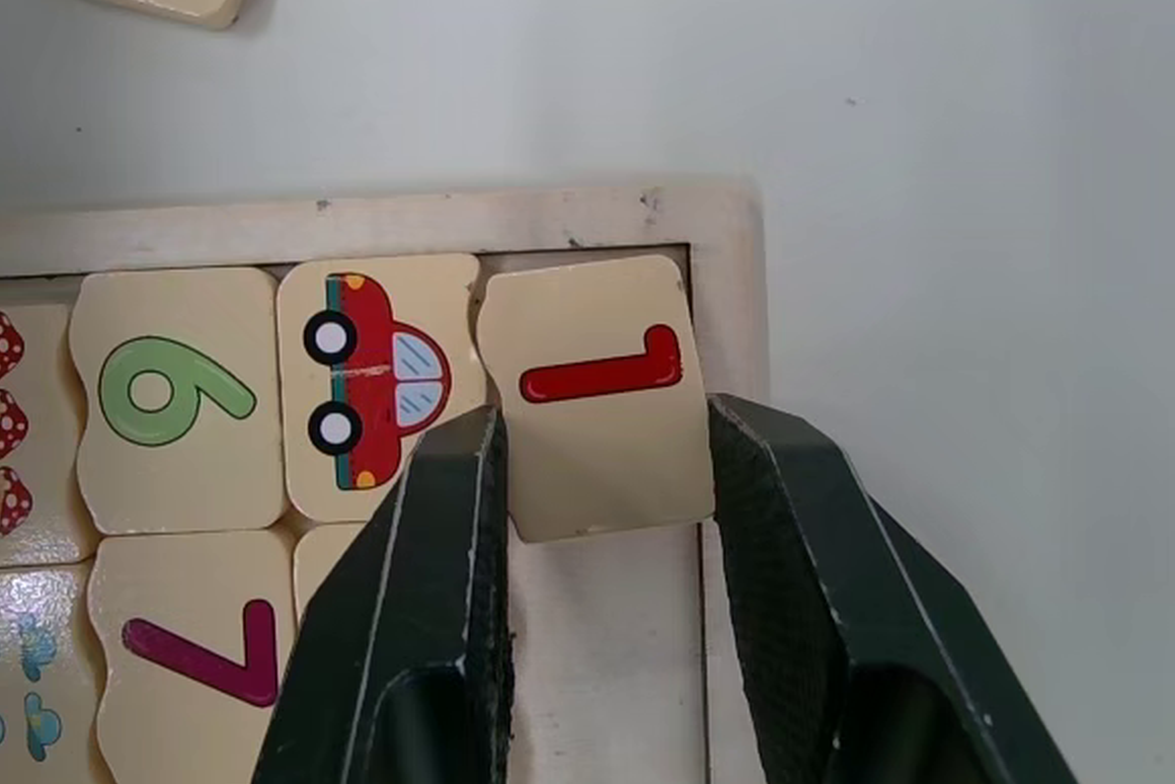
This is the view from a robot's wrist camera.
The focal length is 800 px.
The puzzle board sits eleven centimetres from the camera.
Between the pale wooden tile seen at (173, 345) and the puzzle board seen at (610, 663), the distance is eight centimetres.
